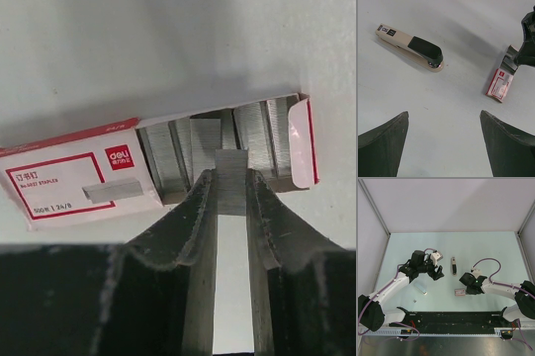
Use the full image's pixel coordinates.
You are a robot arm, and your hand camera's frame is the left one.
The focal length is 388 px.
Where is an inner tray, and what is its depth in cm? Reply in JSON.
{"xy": [263, 135], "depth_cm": 16.1}
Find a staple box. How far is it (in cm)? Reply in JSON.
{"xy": [78, 178], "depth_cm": 16.2}
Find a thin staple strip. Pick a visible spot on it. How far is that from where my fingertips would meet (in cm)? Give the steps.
Where the fingertips would meet: pixel (232, 179), depth ≈ 14.9 cm
Thin staple strip: pixel (231, 161), depth ≈ 14.9 cm
Forward = object depth - fingertip depth = 14.9 - 14.9 = 0.0 cm
Right of the fingertips ≈ 0.0 cm
Down from the fingertips ≈ -0.7 cm
Distance = √(forward² + right² + down²) = √(0.0² + 0.0² + (-0.7)²) = 0.7 cm
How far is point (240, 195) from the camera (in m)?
0.149
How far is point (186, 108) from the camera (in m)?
0.159
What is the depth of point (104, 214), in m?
0.169
